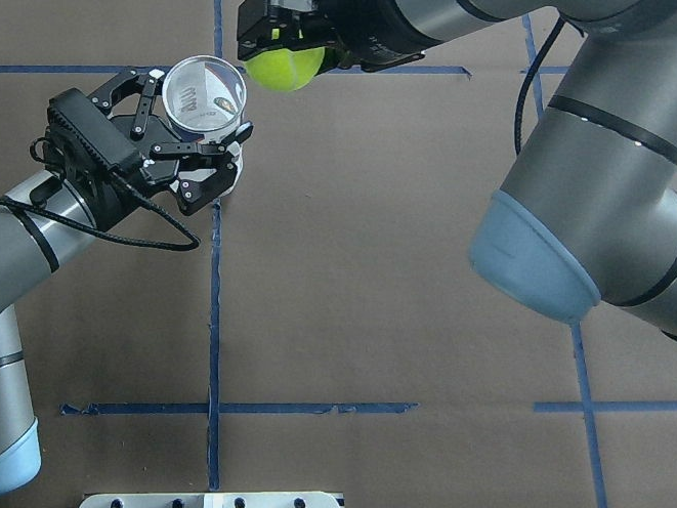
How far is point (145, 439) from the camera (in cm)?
74.3
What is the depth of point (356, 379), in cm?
76.7
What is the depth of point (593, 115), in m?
0.38
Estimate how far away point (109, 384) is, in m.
0.76
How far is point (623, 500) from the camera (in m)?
0.73
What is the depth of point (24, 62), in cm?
89.9
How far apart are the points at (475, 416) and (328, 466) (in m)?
0.17
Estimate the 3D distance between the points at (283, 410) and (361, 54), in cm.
44.2
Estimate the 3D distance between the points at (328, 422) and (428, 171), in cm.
31.0
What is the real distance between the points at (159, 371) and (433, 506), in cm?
31.1
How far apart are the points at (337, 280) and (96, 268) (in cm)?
27.2
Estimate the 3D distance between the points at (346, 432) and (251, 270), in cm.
19.7
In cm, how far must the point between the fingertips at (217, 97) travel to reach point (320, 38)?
19.8
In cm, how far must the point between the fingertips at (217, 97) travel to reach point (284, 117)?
20.9
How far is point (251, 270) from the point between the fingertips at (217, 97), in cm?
22.6
